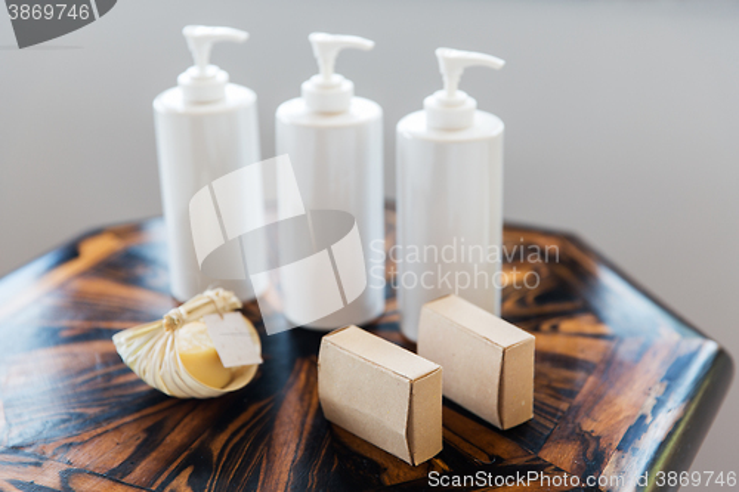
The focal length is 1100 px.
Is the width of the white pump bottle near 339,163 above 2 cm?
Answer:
yes
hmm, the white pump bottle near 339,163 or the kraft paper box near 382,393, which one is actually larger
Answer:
That would be the white pump bottle.
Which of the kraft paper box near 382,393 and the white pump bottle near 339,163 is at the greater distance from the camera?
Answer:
That would be the white pump bottle.
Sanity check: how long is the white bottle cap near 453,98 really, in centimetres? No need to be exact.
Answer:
Looks like 5 cm.
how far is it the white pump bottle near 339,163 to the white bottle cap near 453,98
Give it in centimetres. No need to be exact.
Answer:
About 8 cm apart.
